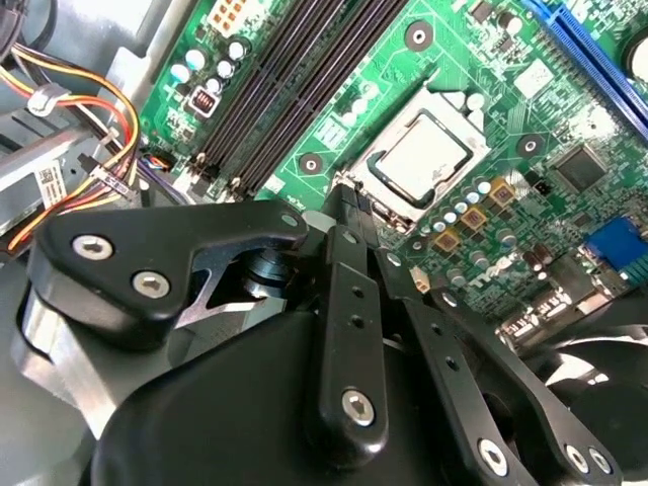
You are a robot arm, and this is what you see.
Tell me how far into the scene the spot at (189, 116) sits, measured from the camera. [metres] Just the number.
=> 0.191
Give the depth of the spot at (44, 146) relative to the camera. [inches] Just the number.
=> 6.1
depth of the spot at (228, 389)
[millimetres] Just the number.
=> 64
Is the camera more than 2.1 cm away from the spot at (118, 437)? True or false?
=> True
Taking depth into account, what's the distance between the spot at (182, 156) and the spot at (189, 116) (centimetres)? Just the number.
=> 2.1
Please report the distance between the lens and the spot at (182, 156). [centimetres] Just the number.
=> 20.2
